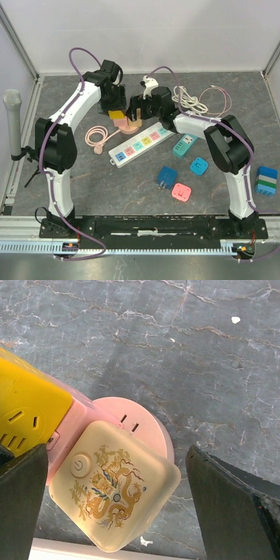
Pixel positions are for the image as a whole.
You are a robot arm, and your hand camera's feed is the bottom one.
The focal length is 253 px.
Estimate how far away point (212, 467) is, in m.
0.11
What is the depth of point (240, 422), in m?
0.20
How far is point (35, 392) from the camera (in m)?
0.13
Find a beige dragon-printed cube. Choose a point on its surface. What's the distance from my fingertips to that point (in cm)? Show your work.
Where the fingertips would meet: pixel (117, 449), depth ≈ 15.0 cm
Beige dragon-printed cube: pixel (114, 486), depth ≈ 13.4 cm
Ahead = object depth - fingertip depth = 13.4 - 15.0 = -1.6 cm
Right of the fingertips ≈ -0.1 cm
Down from the fingertips ≈ 1.8 cm
Straight-line distance = sqrt(ahead^2 + right^2 + down^2) = sqrt((-1.6)^2 + (-0.1)^2 + 1.8^2) = 2.4 cm
